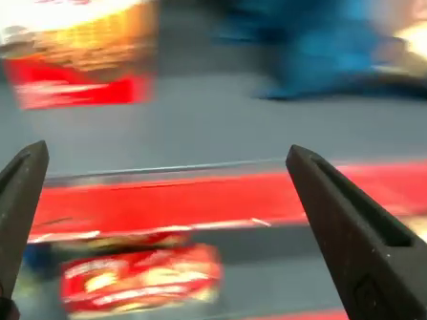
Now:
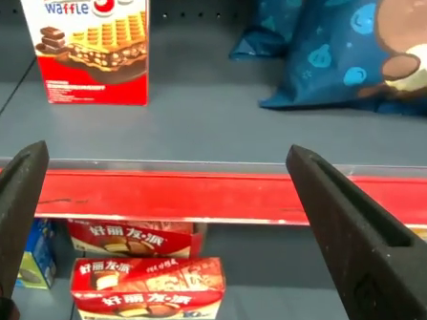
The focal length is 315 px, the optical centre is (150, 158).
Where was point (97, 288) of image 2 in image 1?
[87, 290]
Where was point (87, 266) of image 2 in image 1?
[74, 271]
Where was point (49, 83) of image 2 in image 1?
[19, 87]
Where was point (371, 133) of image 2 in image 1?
[361, 118]
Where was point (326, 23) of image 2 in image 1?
[316, 8]
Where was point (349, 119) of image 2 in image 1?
[338, 105]
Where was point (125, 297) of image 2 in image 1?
[116, 295]
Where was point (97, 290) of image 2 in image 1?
[88, 293]
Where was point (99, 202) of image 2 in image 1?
[97, 218]
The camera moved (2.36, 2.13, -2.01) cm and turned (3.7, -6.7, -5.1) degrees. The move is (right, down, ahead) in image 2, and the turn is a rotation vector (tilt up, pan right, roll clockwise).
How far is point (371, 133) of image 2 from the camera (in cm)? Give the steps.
In image 1: (361, 118)
Lens distortion: small
With the camera's turn undone = (361, 118) rotated by (-3.7, 6.7, 5.1) degrees = (420, 158)
Disparity in x = 420 - 371 = 49 px
Pixels from centre = 420 - 150 = 270 px
Depth = (focal length * move right - pixels from centre * move ahead) / disparity = (315 * 2.36 - 270 * (-2.01)) / 49 = (743.4 - (-542.7)) / 49 = 1286.1 / 49 = 26.2 cm
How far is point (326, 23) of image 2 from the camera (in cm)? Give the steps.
In image 1: (316, 8)
Lens distortion: small
With the camera's turn undone = (316, 8) rotated by (-3.7, 6.7, 5.1) degrees = (374, 40)
Disparity in x = 374 - 326 = 48 px
Pixels from centre = 374 - 150 = 224 px
Depth = (focal length * move right - pixels from centre * move ahead) / disparity = (315 * 2.36 - 224 * (-2.01)) / 48 = (743.4 - (-450.24)) / 48 = 1193.64 / 48 = 24.9 cm
